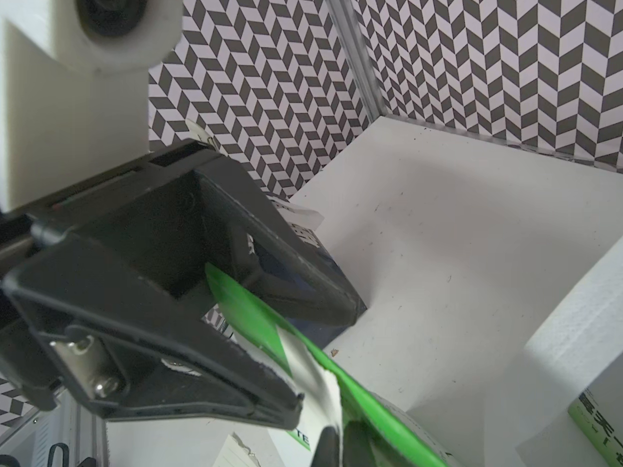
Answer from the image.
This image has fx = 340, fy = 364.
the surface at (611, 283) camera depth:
10.6 centimetres
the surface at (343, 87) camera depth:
68.8 centimetres
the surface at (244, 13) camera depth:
55.3 centimetres
